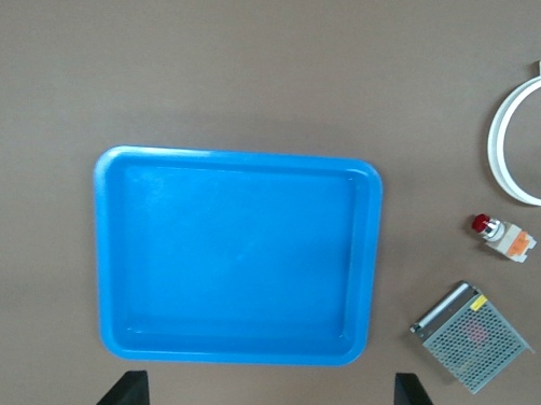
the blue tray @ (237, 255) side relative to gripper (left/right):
left
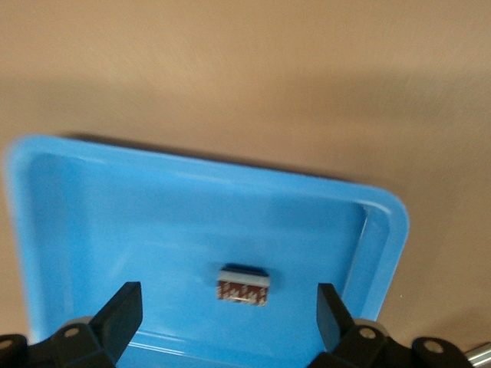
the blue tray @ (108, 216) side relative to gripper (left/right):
left
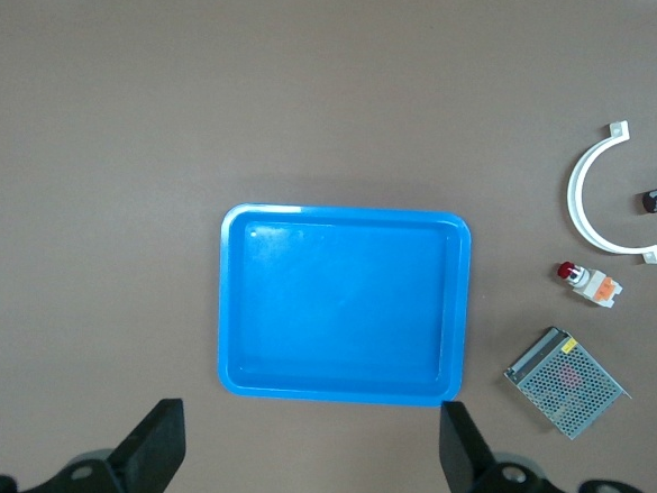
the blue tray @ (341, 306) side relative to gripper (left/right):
right
